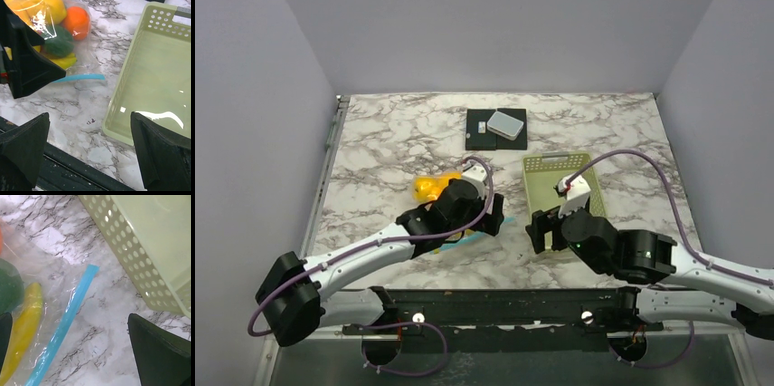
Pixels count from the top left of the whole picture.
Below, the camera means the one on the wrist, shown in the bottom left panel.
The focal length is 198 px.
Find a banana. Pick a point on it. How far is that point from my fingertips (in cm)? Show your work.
Where the fingertips would meet: at (69, 317), depth ≈ 14.9 cm
Banana: at (24, 326), depth ≈ 20.2 cm
Forward = object depth - fingertip depth = 20.2 - 14.9 = 5.3 cm
Right of the fingertips ≈ -4.9 cm
Down from the fingertips ≈ 1.5 cm
Straight-line distance = √(forward² + right² + down²) = √(5.3² + (-4.9)² + 1.5²) = 7.4 cm
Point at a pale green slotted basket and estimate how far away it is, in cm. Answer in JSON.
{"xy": [157, 245], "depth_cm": 31.7}
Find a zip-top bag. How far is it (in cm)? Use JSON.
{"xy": [44, 265], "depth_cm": 27.6}
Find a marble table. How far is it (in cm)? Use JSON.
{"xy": [87, 371], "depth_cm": 27.7}
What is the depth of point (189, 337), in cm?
31.8
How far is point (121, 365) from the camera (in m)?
0.288
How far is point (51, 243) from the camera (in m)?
0.281
